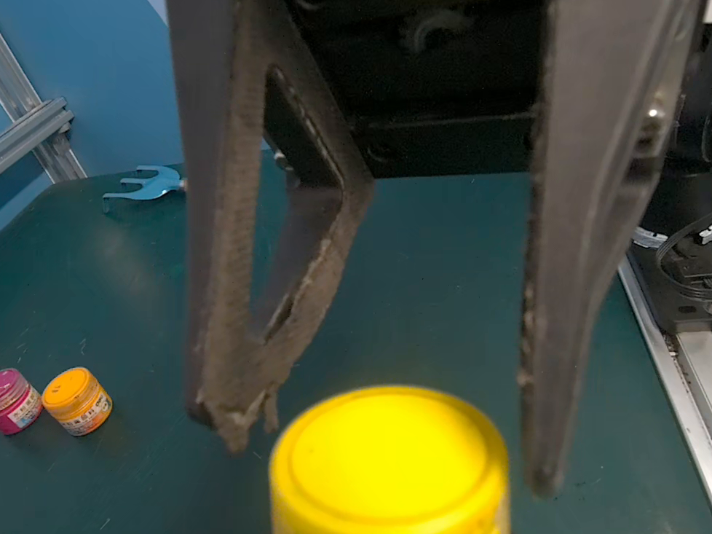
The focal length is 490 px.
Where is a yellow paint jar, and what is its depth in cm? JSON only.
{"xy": [389, 465], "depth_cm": 6.8}
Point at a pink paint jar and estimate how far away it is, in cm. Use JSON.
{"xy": [5, 399], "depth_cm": 34.4}
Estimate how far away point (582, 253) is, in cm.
7.3
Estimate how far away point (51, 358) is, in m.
0.409
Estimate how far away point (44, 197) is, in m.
0.652
